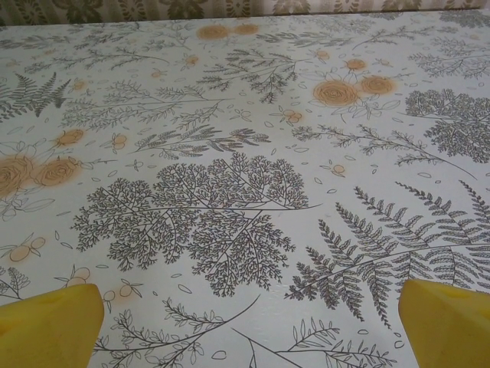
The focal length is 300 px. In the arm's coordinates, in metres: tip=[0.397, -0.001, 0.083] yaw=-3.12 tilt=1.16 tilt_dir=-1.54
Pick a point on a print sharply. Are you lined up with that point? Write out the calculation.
Print sharply: pixel (229, 200)
Going straight down, the gripper lands at: (256, 350)
Offset right in the picture ~ -0.015 m
Offset up in the picture ~ 0.091 m
Picture right, in the arm's axes = (cos(yaw), sin(yaw)) = (cos(-3.12), sin(-3.12)) = (-1.000, -0.022)
Picture up, in the arm's axes = (-sin(yaw), cos(yaw)) = (0.022, -1.000)
Move = offset right * picture right + offset up * picture up = -0.015 * (-1.000, -0.022) + 0.091 * (0.022, -1.000) = (0.017, -0.091) m
Goal = tip + move = (0.397, -0.001) + (0.017, -0.091) = (0.414, -0.092) m
Length of the move = sqrt(0.017**2 + (-0.091)**2) = 0.093 m
Lined up (within 0.02 m)? 0.093 >= 0.02, so no
